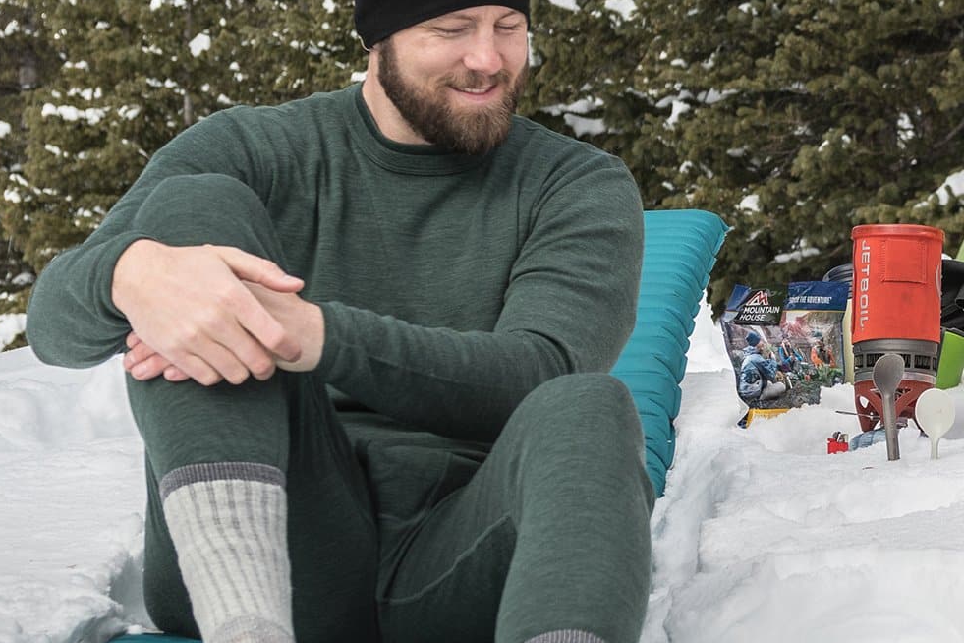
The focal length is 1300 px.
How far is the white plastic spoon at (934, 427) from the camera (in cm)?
266.4
